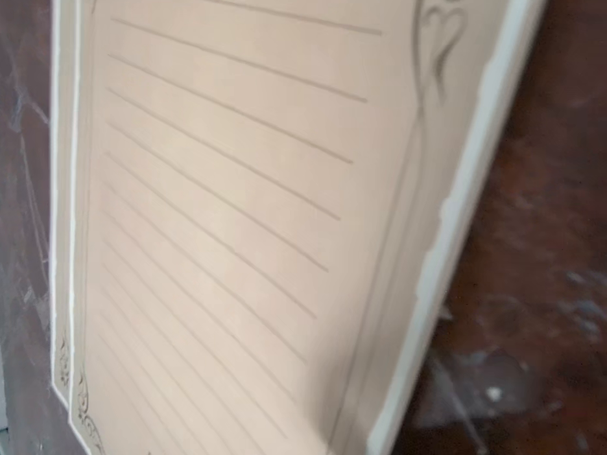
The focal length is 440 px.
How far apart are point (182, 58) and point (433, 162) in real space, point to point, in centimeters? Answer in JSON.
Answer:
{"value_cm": 8.8}
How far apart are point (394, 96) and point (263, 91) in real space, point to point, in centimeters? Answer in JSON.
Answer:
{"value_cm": 3.8}
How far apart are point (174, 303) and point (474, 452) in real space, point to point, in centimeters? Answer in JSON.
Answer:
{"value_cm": 10.7}
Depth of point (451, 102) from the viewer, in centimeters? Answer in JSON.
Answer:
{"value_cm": 7.5}
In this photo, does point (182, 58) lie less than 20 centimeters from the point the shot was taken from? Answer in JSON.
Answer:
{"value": true}
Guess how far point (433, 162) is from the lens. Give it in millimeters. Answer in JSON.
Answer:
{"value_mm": 78}
